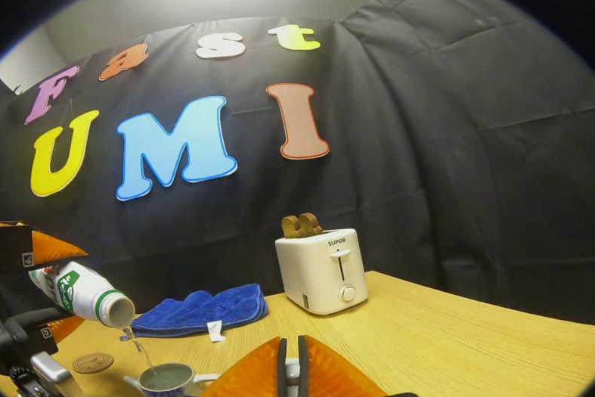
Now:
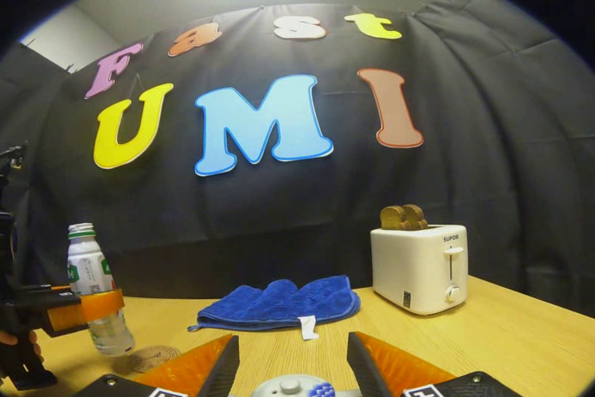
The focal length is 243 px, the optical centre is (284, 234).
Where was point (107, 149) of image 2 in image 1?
[42, 177]
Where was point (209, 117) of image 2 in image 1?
[128, 143]
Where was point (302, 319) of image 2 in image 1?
[209, 324]
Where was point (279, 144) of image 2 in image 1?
[188, 166]
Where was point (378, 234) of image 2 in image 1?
[280, 243]
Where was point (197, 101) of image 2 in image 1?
[119, 128]
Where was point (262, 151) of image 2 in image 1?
[174, 174]
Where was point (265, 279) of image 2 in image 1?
[185, 291]
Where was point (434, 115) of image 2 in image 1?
[342, 122]
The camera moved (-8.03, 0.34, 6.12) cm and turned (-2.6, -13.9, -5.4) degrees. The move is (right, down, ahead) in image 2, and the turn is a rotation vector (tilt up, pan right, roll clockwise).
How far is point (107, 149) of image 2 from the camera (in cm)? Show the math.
Match in image 1: (42, 177)
Lens distortion: too large to triangulate
Depth by eye ≈ 69.1 cm
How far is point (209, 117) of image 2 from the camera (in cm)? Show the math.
Match in image 1: (128, 143)
Lens distortion: too large to triangulate
Depth by eye ≈ 66.3 cm
